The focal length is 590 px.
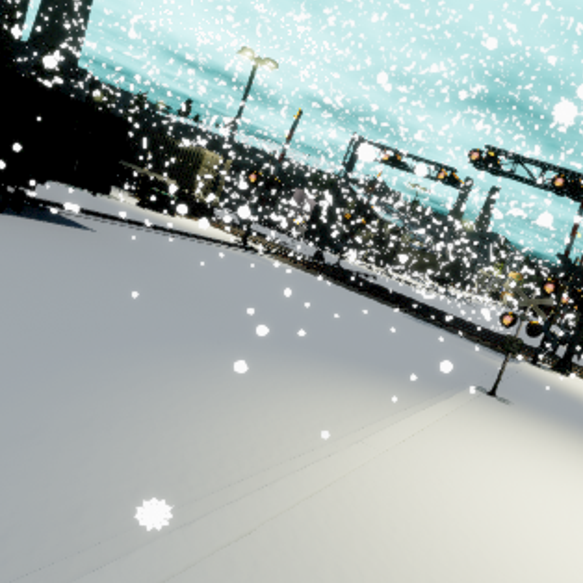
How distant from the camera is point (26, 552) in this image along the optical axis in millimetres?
4301

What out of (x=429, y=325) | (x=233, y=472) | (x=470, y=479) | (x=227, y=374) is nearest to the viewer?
(x=233, y=472)

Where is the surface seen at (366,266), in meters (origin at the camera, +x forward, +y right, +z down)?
(63.00, 8.32, -2.56)

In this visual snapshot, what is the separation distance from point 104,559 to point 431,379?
39.3 feet

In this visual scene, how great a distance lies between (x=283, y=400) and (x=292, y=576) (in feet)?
16.6

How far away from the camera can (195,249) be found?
82.1 feet

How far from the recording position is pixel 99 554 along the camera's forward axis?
437cm

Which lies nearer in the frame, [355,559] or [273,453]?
[355,559]

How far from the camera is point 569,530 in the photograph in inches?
277

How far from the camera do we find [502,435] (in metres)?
10.7

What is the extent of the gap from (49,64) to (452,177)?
3231cm

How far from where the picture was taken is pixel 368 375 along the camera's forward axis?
13136 millimetres

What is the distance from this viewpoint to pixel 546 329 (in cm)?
2456

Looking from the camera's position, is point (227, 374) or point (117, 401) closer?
point (117, 401)

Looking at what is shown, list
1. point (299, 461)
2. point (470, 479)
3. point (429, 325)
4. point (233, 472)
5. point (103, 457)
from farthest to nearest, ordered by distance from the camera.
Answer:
point (429, 325)
point (470, 479)
point (299, 461)
point (233, 472)
point (103, 457)

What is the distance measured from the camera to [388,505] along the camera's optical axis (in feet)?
20.2

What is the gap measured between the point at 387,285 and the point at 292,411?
38929mm

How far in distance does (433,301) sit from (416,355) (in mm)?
30609

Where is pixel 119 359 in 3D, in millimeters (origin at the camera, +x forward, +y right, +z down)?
(8912, -2364, 994)

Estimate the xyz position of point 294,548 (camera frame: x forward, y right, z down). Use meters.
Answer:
(4.80, 0.04, 2.11)

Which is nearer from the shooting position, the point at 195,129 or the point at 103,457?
the point at 103,457

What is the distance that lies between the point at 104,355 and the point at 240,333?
4466 mm

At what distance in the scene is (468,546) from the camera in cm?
572
